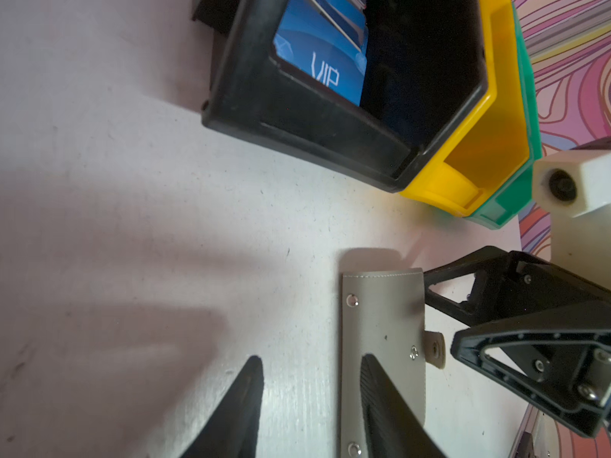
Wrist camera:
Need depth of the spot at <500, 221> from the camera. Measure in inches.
About 11.7 in.
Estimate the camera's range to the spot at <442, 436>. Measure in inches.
About 9.1 in.
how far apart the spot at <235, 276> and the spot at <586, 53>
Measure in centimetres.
About 86.0 cm.
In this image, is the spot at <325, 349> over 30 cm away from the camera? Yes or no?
No.
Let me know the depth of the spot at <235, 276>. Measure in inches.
About 4.4 in.
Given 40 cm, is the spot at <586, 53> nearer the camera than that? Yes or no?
No.
